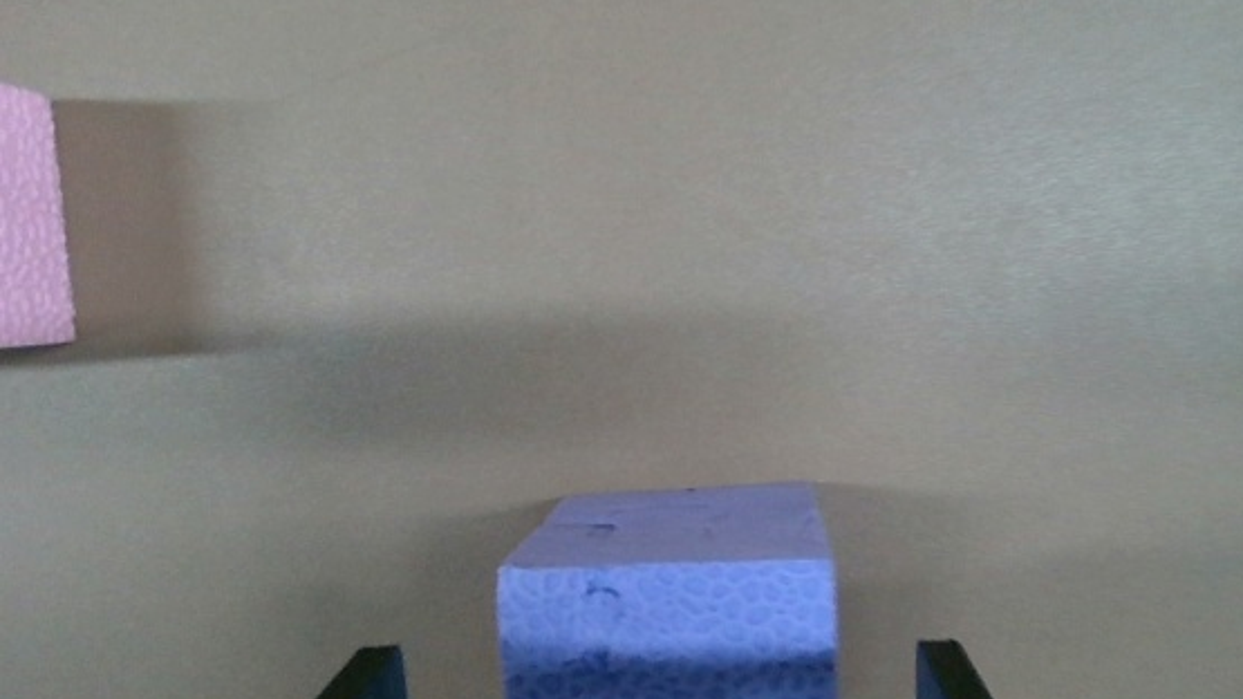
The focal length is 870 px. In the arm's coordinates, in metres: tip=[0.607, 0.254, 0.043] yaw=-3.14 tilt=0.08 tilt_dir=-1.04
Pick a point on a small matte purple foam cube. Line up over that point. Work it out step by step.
Small matte purple foam cube: at (36, 303)
Going straight down, the gripper lands at: (664, 655)
Gap right in the picture ≈ -0.151 m
Gap up in the picture ≈ 0.068 m
Picture right, in the arm's axes = (cos(yaw), sin(yaw)) = (cos(-3.14), sin(-3.14)) = (-1.000, -0.002)
Picture up, in the arm's axes = (-sin(yaw), cos(yaw)) = (0.002, -1.000)
Move = gap right × picture right + gap up × picture up = -0.151 × (-1.000, -0.002) + 0.068 × (0.002, -1.000) = (0.151, -0.068) m
Target = tip + move = (0.607, 0.254) + (0.151, -0.068) = (0.758, 0.186) m
Length of the move = √(0.151² + (-0.068)²) = 0.166 m
Lined up to begin with (within 0.02 m)? 0.166 ≥ 0.02, so no
